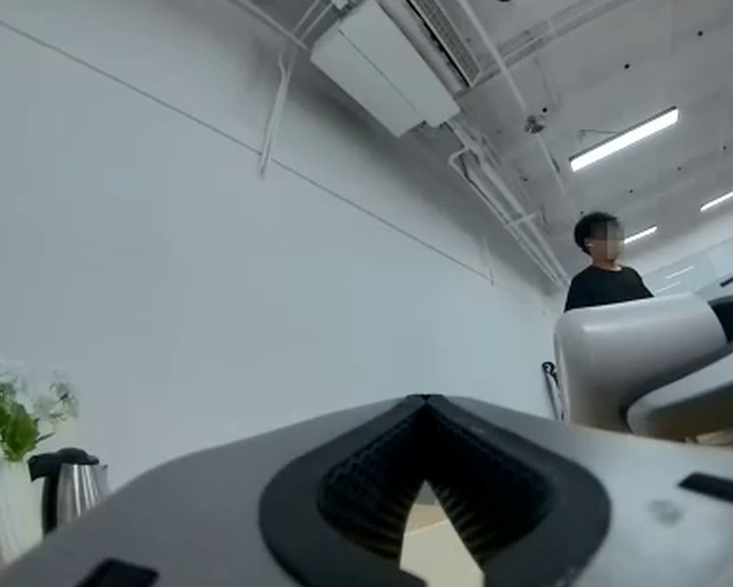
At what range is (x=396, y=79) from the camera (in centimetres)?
150.2

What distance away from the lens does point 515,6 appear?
1319 mm

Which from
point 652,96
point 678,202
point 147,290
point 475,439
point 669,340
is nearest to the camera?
point 475,439

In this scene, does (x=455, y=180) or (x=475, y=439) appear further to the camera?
(x=455, y=180)

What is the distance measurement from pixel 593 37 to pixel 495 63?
3.361 feet

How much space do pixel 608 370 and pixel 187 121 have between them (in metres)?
1.448

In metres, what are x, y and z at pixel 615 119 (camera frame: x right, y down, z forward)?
(2.832, -1.981, 2.183)

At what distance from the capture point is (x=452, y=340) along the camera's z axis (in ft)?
6.506

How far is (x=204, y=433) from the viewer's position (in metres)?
0.817

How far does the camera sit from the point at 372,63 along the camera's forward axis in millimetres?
1414

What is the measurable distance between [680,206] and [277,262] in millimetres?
6838

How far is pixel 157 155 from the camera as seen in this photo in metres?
0.893

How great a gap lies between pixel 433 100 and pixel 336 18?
2.853ft

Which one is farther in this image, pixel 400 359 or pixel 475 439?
pixel 400 359

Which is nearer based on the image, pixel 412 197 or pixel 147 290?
pixel 147 290

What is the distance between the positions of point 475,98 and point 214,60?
222.2 centimetres

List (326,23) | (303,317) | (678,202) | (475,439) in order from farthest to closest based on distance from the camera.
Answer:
(678,202)
(326,23)
(303,317)
(475,439)

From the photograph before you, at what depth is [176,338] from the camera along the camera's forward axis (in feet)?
2.754

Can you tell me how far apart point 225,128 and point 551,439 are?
4.852ft

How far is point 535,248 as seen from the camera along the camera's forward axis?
3.356 meters

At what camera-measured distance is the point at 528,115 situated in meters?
1.755

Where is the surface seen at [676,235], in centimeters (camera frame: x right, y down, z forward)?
(573.1, -93.3, 344.4)

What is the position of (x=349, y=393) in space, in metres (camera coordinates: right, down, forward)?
(-0.080, 0.435, 1.245)
